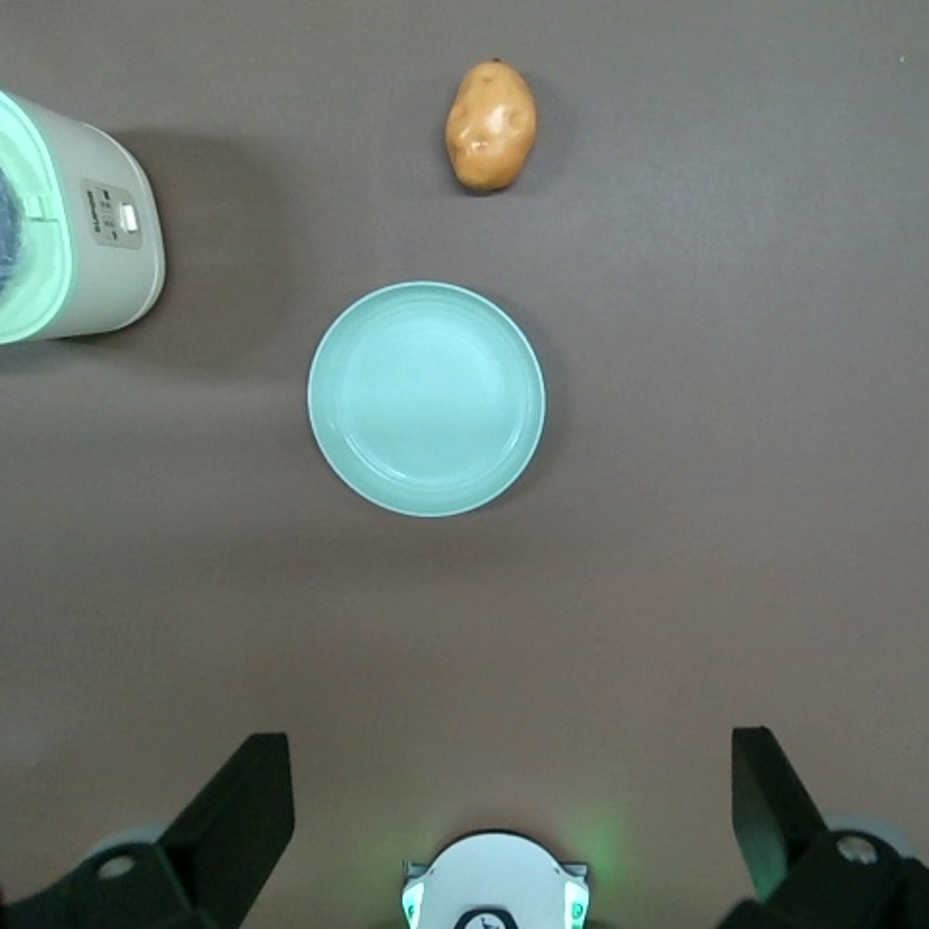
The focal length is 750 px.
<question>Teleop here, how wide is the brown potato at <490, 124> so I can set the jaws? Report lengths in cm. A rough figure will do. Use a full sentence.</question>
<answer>The brown potato at <490, 124> is approximately 7 centimetres in width.</answer>
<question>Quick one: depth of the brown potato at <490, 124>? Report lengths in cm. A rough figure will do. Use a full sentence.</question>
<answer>From the lens, the brown potato at <490, 124> is about 55 centimetres away.</answer>
